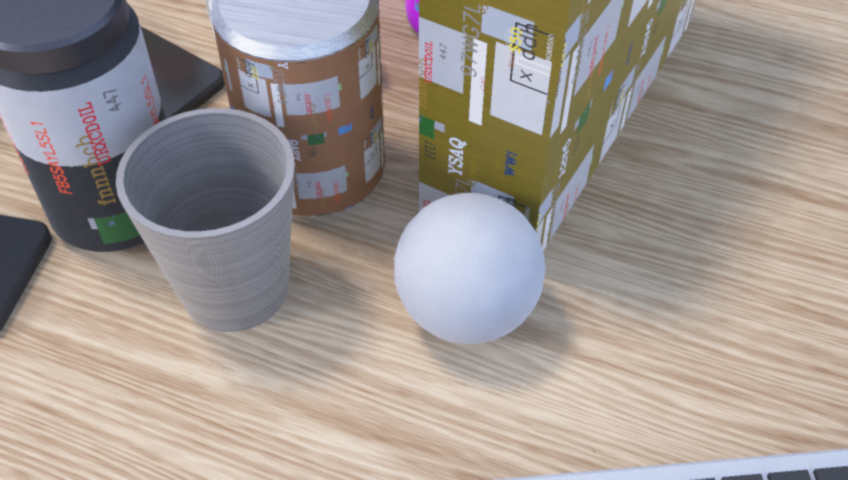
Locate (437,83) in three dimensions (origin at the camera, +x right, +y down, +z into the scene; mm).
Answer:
(6, -66, 410)

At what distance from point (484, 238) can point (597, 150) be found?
0.125 meters

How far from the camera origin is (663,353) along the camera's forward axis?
43.9 cm

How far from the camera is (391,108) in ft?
1.770

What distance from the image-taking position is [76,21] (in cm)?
38.3

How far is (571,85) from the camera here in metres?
0.394

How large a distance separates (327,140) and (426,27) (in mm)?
82

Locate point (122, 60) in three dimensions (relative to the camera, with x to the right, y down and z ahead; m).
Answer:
(-0.124, -0.074, 0.398)

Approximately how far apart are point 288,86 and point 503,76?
95 mm

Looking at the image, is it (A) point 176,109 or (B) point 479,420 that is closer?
(B) point 479,420

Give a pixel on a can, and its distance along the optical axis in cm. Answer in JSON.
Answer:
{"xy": [311, 90], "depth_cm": 41.9}

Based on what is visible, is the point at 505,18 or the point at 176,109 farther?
the point at 176,109

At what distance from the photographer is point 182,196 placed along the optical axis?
44.0 cm

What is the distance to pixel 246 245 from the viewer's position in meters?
0.390

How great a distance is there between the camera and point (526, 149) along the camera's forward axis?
16.11 inches

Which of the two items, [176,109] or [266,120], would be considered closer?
[266,120]

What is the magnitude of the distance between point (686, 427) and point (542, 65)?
16.8 centimetres

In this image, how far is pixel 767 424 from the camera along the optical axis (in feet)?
1.368

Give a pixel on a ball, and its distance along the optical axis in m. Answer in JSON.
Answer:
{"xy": [469, 268], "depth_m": 0.394}
